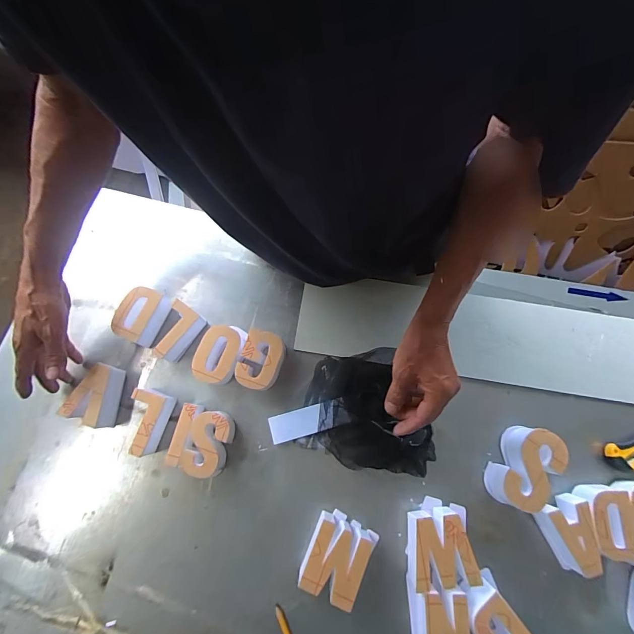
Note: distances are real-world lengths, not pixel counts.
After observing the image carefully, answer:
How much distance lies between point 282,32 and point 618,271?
1.54 metres

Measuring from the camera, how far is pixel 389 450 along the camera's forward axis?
495 mm

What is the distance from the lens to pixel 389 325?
568 millimetres

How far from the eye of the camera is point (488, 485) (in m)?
0.51

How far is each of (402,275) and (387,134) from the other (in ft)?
0.86

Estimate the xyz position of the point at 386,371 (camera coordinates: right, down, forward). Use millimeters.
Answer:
(105, 82, 527)

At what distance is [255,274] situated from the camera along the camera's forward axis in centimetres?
60.1

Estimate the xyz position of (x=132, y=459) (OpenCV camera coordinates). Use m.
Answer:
(-0.272, 0.211, 0.517)

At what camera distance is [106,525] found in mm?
490

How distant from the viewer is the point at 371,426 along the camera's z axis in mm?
505

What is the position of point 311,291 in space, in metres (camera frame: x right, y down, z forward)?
(-0.009, -0.043, 0.584)

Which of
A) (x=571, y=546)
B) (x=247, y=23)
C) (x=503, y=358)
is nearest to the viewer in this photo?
(x=247, y=23)

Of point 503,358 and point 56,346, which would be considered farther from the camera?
point 503,358

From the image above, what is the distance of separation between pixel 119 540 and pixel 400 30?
0.69 meters

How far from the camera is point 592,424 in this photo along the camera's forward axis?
21.36 inches

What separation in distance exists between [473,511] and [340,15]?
617 millimetres

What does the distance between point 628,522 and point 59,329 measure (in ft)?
2.59

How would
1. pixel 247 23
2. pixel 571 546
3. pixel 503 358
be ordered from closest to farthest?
pixel 247 23, pixel 571 546, pixel 503 358

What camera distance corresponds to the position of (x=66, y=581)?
0.47 m

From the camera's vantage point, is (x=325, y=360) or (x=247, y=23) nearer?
(x=247, y=23)

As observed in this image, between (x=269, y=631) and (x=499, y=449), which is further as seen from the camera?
(x=499, y=449)

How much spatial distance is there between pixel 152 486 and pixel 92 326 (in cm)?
28.0

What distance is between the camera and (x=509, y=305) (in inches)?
22.85
